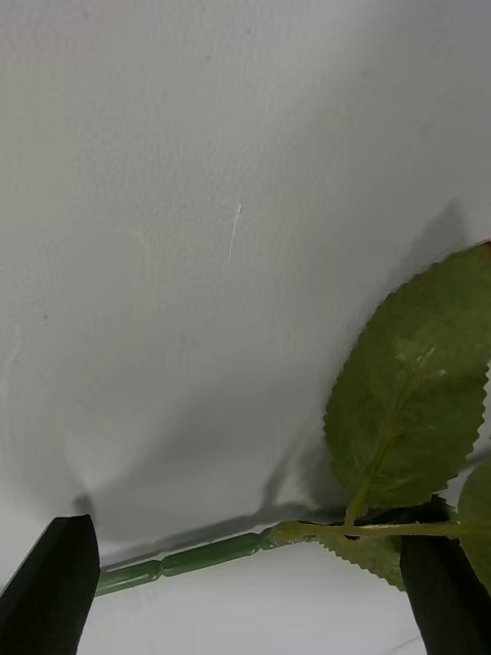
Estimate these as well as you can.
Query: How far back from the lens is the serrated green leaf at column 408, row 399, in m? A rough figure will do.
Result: 0.08
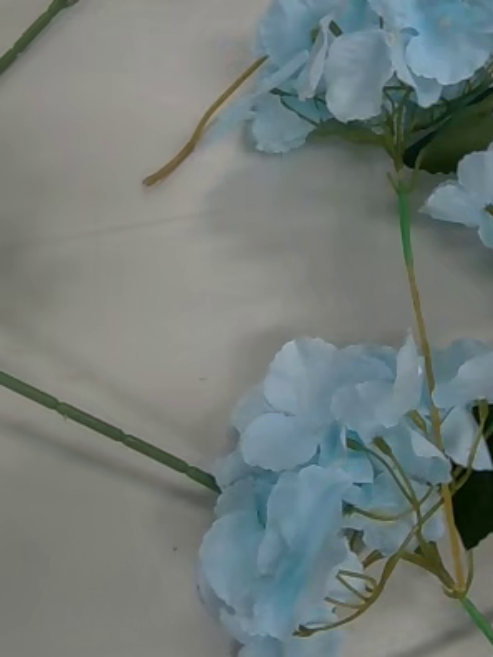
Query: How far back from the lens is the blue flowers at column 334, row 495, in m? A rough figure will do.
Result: 0.24
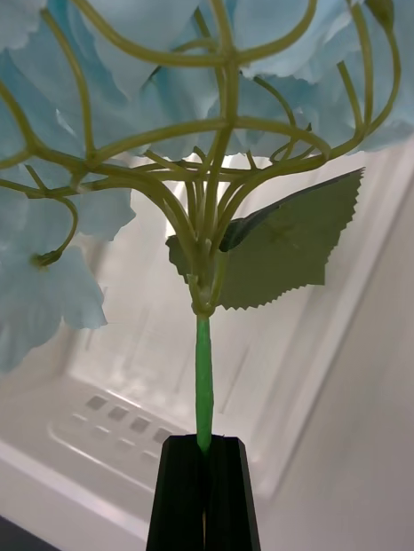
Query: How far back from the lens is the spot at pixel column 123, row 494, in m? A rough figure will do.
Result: 0.27
